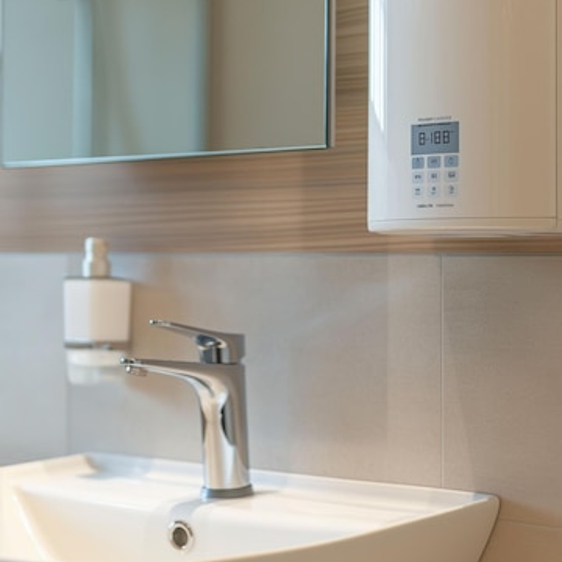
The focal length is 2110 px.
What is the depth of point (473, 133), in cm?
194.5
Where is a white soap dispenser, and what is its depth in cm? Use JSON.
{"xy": [96, 319], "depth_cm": 234.2}
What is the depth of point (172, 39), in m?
2.335
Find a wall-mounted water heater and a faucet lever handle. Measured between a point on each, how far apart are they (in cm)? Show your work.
Wall-mounted water heater: pixel (486, 2), depth ≈ 194.6 cm
Faucet lever handle: pixel (209, 342), depth ≈ 218.1 cm
Offset across the image ≈ 42.7 cm
Depth offset = 218.1 - 194.6 = 23.5 cm
Distance = sqrt(offset across the image^2 + depth offset^2) = sqrt(42.7^2 + 23.5^2) = 48.7 cm
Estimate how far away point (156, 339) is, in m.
2.361
